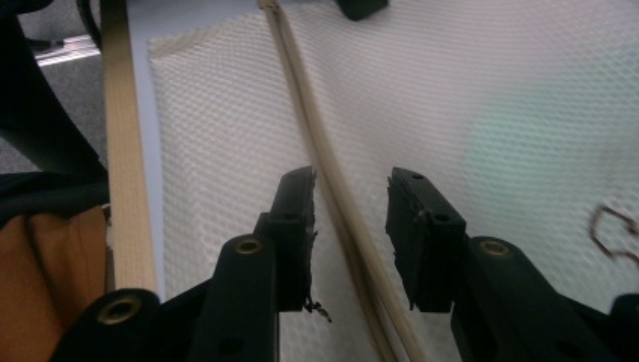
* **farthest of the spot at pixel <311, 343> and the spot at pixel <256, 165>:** the spot at pixel <256, 165>
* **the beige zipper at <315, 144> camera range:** 16.0 cm
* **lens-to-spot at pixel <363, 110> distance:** 16.9 cm
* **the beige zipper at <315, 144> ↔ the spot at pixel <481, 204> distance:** 8.1 cm
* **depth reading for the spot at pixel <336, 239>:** 14.2 cm
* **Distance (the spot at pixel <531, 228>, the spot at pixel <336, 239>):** 8.1 cm
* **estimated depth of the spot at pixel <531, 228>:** 13.6 cm
